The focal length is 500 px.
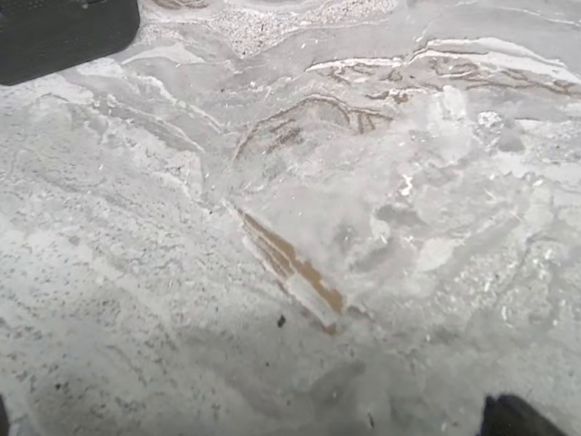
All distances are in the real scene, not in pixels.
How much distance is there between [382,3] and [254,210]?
12.6cm

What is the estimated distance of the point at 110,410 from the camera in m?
0.146

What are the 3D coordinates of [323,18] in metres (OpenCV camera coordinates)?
(0.015, -0.090, 0.230)

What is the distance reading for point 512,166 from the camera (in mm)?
192

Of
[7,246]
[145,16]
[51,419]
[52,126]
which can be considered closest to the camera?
[51,419]

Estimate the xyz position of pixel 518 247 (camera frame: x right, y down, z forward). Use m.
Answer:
(0.075, 0.008, 0.176)

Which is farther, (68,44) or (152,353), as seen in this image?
(68,44)

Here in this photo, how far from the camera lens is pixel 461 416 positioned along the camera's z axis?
150 millimetres

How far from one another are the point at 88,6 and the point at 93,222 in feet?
0.271

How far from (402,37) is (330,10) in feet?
0.119

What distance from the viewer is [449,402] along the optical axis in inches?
5.99

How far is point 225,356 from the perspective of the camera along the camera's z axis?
0.507 feet

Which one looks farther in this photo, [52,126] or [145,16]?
[145,16]

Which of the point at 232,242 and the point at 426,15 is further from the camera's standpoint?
the point at 426,15

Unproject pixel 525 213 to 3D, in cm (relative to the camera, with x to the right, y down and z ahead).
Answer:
(8.0, -0.3, 18.2)

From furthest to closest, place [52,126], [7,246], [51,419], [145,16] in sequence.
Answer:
[145,16] → [52,126] → [7,246] → [51,419]

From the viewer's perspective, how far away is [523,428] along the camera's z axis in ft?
0.300

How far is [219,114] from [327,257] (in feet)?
0.235

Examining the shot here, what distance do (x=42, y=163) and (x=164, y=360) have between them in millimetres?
89

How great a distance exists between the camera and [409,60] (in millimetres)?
217

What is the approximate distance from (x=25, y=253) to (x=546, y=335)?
6.60 inches

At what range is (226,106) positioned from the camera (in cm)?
20.1

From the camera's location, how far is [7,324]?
0.510 ft
